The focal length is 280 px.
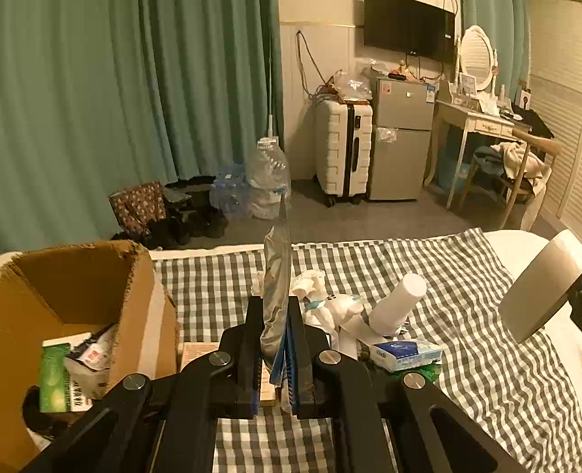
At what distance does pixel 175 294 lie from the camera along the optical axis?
37.1 cm

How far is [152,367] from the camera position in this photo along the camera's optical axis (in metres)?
0.196

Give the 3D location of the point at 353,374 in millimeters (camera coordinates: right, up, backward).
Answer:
(18, -39, -70)

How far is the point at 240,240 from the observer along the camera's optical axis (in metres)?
1.458

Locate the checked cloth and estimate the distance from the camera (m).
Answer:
(484,358), 0.277 m

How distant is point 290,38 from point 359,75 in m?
0.505

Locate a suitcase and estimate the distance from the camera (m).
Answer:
[342, 152], 1.527 m

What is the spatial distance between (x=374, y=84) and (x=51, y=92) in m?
1.620

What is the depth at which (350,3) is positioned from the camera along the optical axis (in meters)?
1.306

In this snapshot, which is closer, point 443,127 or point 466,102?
point 466,102

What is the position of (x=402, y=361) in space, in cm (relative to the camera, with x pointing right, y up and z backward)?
(11.5, -12.6, -24.6)

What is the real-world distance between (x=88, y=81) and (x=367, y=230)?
1696mm

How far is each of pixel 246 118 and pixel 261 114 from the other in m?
0.105

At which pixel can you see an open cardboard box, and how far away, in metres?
(57, 322), 0.292 metres

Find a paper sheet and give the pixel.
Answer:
[196, 351]

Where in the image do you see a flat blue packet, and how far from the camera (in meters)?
(277, 282), 0.098 meters

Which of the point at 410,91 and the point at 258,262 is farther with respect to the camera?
the point at 410,91

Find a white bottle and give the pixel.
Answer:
(399, 304)

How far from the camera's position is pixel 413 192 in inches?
68.62

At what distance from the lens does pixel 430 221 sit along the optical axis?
160.9 centimetres

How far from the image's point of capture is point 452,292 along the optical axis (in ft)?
1.204

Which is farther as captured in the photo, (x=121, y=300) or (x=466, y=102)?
(x=466, y=102)

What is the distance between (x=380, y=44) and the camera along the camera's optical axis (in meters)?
1.425
